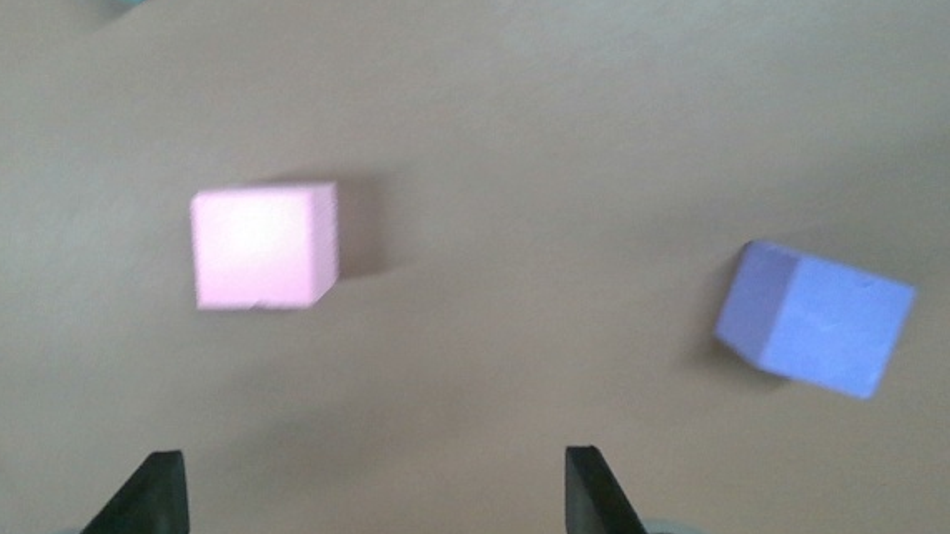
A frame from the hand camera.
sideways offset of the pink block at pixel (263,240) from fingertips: Left 6.9 centimetres.
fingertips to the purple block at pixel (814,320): 26.2 centimetres.
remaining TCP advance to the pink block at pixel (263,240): 17.5 centimetres.
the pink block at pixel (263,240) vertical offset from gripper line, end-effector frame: Up 3.0 centimetres.
